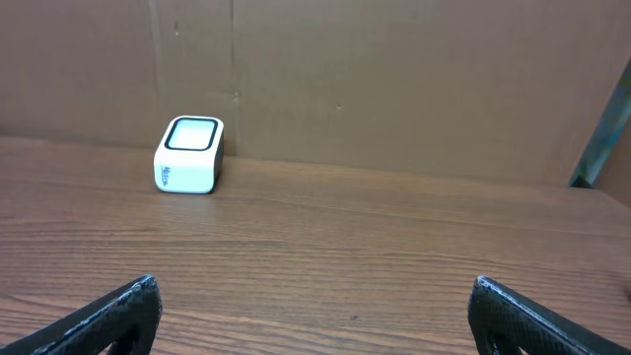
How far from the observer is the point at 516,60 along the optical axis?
0.532 metres

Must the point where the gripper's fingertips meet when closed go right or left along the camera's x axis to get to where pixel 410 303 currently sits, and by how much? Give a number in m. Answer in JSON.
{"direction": "right", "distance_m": 0.102}

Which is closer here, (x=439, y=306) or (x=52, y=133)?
(x=439, y=306)

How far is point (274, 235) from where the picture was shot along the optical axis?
41.8 cm

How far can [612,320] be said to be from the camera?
32.9cm

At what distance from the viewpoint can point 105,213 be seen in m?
0.434

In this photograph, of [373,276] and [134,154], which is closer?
[373,276]

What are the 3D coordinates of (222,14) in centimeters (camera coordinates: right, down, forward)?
(-15.1, -27.1, 53.2)

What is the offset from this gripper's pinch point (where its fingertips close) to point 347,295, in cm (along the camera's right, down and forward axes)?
(3.7, 9.0, 23.9)

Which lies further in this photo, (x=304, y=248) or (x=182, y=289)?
(x=304, y=248)

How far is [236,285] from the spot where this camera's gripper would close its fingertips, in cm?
26.6

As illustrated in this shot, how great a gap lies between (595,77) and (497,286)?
2.145 ft

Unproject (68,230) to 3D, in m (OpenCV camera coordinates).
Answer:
(-0.305, 0.068, 0.395)

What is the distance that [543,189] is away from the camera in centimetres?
60.4

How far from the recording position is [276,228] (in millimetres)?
432

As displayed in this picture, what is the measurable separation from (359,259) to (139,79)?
51.2cm

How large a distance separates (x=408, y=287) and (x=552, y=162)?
458 mm

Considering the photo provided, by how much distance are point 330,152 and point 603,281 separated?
43.5 cm

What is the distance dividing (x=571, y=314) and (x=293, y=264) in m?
0.300

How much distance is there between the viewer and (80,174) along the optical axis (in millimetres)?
527

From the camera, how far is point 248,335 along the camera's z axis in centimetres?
28.3

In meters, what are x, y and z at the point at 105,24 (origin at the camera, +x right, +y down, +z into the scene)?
(-0.360, -0.264, 0.551)

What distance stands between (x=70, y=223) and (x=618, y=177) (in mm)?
900

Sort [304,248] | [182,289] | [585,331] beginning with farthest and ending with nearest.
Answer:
[304,248] > [182,289] > [585,331]

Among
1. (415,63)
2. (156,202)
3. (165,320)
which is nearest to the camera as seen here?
(165,320)

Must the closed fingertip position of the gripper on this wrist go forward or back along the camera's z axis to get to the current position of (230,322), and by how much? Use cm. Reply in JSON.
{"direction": "forward", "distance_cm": 19.9}

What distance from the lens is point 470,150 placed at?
604mm
